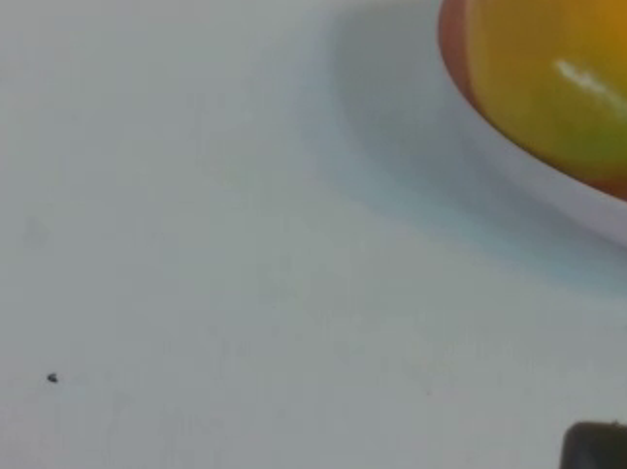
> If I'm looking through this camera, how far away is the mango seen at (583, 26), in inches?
Approximately 12.2 in.
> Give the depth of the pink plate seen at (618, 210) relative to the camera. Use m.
0.312 m from the camera.
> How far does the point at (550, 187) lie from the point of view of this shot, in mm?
322 mm from the camera.
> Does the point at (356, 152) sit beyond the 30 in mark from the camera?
no
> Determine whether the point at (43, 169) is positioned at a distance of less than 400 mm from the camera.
yes
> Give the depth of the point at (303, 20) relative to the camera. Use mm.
The depth is 406 mm.
